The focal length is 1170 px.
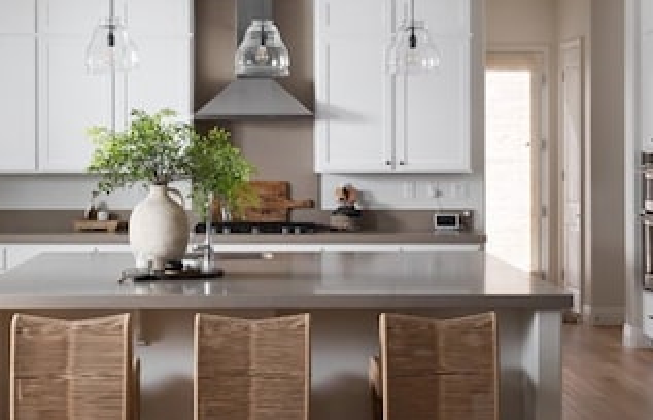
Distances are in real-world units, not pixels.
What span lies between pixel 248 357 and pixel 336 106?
3996 millimetres

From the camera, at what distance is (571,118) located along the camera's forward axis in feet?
32.9

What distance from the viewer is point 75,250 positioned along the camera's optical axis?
7679 millimetres

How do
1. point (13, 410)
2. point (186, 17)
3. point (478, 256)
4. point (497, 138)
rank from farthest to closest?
point (497, 138)
point (186, 17)
point (478, 256)
point (13, 410)

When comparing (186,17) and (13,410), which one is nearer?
(13,410)

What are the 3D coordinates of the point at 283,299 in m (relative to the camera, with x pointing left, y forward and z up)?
(0.16, 4.42, -0.34)

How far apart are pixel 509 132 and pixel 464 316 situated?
5.89 meters

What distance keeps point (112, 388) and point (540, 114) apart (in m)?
6.82

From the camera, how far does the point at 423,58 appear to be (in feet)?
17.8

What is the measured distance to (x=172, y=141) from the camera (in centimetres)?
479

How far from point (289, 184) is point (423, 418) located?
412 centimetres

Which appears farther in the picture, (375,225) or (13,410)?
(375,225)

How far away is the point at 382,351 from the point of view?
170 inches

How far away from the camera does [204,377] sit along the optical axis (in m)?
4.24

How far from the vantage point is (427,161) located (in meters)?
8.07

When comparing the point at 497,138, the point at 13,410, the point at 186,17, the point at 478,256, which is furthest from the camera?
the point at 497,138

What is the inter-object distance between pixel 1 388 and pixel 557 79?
265 inches

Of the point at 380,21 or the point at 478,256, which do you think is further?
the point at 380,21

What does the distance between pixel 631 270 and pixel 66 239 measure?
157 inches

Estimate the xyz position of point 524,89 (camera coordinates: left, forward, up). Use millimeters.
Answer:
(-1735, 10413, 1060)

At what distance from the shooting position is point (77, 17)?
7.90m

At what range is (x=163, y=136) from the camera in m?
4.74

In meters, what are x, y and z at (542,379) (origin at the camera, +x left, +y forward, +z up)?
(-0.86, 4.73, -0.68)
